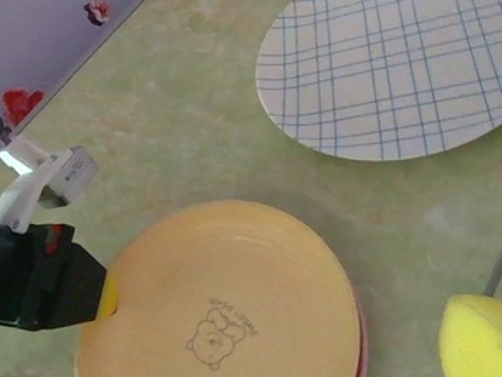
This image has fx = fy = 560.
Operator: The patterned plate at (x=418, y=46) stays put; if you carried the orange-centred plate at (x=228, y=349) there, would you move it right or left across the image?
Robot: Right.
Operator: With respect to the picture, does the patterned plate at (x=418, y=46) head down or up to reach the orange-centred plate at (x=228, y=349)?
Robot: Down.
